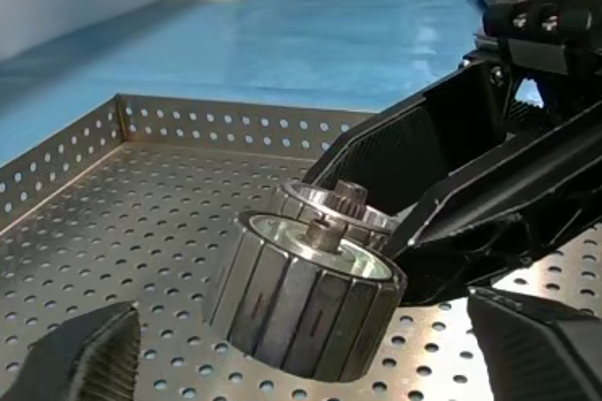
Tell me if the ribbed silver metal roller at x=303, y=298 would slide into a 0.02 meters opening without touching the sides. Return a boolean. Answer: False
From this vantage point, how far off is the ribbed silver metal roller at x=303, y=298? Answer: 0.108 meters.
